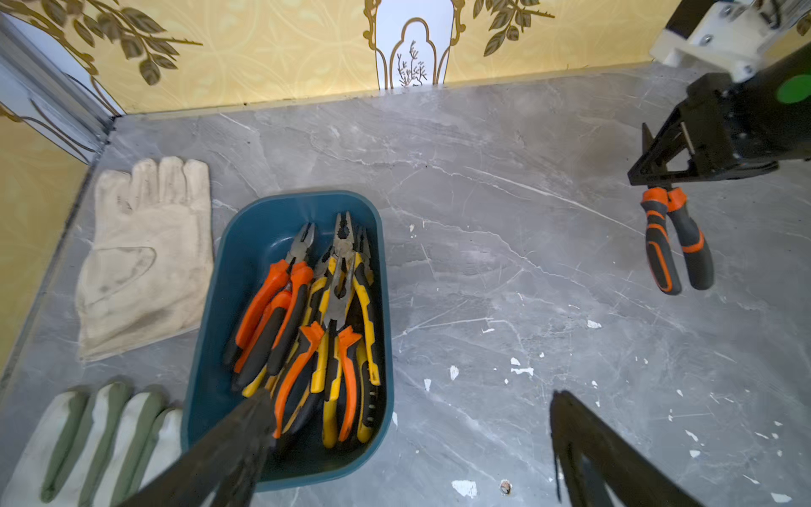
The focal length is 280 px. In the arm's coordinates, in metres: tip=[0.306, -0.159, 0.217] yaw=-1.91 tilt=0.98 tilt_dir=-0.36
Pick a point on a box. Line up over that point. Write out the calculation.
Box: at (206, 351)
Spot straight below the gripper: (402, 410)
Offset right in the picture ~ -0.172 m
Offset up in the picture ~ 0.041 m
Picture right, in the arm's axes = (cos(yaw), sin(yaw)) = (cos(-1.91), sin(-1.91)) = (-0.333, -0.943)
Picture up, in the arm's axes = (-sin(yaw), cos(yaw)) = (0.943, -0.333)
Move = offset right * picture right + offset up * picture up = -0.172 * (-0.333, -0.943) + 0.041 * (0.943, -0.333) = (0.096, 0.149) m
New position = tip + move = (0.306, -0.159) + (0.096, 0.149) = (0.402, -0.010) m
Length of the move = sqrt(0.096**2 + 0.149**2) = 0.177 m
Lined up to begin with (within 0.02 m)? 0.177 >= 0.02, so no
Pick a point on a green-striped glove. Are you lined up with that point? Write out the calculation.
Green-striped glove: at (87, 439)
Spot straight below the gripper: (402, 410)
Offset right in the picture ~ -0.290 m
Offset up in the picture ~ -0.023 m
Picture right, in the arm's axes = (cos(yaw), sin(yaw)) = (cos(-1.91), sin(-1.91)) = (-0.333, -0.943)
Picture up, in the arm's axes = (-sin(yaw), cos(yaw)) = (0.943, -0.333)
Move = offset right * picture right + offset up * picture up = -0.290 * (-0.333, -0.943) + (-0.023) * (0.943, -0.333) = (0.075, 0.281) m
New position = tip + move = (0.306, -0.159) + (0.075, 0.281) = (0.381, 0.122) m
Length of the move = sqrt(0.075**2 + 0.281**2) = 0.291 m
Lined up (within 0.02 m)? 0.291 >= 0.02, so no
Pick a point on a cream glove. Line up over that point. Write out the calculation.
Cream glove: at (140, 254)
Spot straight below the gripper: (402, 410)
Offset right in the picture ~ -0.315 m
Offset up in the picture ~ 0.152 m
Picture right, in the arm's axes = (cos(yaw), sin(yaw)) = (cos(-1.91), sin(-1.91)) = (-0.333, -0.943)
Picture up, in the arm's axes = (-sin(yaw), cos(yaw)) = (0.943, -0.333)
Move = offset right * picture right + offset up * picture up = -0.315 * (-0.333, -0.943) + 0.152 * (0.943, -0.333) = (0.248, 0.246) m
New position = tip + move = (0.306, -0.159) + (0.248, 0.246) = (0.554, 0.087) m
Length of the move = sqrt(0.248**2 + 0.246**2) = 0.349 m
Lined up to begin with (within 0.02 m)? 0.349 >= 0.02, so no
